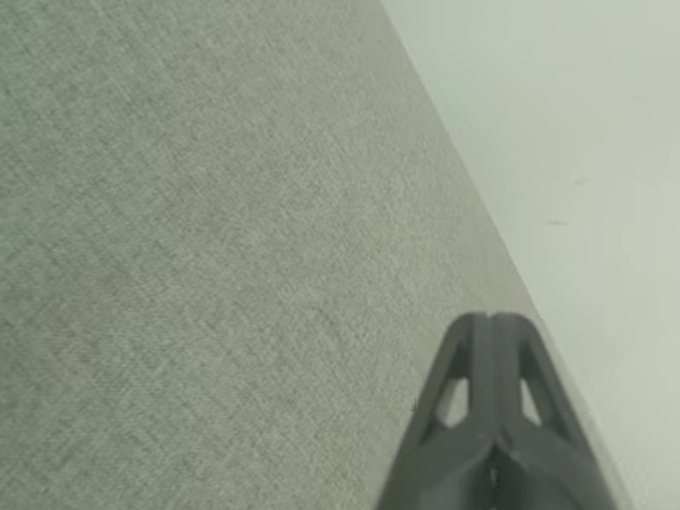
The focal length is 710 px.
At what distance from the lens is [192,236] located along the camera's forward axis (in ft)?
0.720

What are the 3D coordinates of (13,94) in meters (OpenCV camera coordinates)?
(-0.078, -0.038, 0.187)

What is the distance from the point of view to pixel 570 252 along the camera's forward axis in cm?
66.7

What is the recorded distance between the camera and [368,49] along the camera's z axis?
41.0cm

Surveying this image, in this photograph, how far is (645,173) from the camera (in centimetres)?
61.1

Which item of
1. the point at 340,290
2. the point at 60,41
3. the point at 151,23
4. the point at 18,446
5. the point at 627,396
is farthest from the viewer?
the point at 627,396

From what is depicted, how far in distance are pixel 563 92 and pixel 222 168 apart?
0.438 m

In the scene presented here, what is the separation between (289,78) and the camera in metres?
0.309

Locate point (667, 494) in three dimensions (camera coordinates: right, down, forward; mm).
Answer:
(394, 291, 783)

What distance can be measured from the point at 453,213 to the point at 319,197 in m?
0.157

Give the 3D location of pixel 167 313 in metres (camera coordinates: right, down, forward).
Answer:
(-0.046, 0.016, 0.202)

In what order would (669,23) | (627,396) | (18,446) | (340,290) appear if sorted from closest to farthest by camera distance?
(18,446) → (340,290) → (669,23) → (627,396)

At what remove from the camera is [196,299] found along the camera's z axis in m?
0.213

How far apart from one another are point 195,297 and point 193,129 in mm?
59

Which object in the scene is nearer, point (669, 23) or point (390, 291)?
point (390, 291)

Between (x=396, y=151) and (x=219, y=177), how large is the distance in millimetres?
165

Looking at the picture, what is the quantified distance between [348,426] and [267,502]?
0.050 meters

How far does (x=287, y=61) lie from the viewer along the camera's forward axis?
0.313 meters

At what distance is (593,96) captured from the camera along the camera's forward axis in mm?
593

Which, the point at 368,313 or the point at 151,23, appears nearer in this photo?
the point at 151,23

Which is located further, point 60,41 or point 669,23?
point 669,23

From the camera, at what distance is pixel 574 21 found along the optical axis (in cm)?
57.0

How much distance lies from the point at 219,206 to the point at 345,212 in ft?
0.270
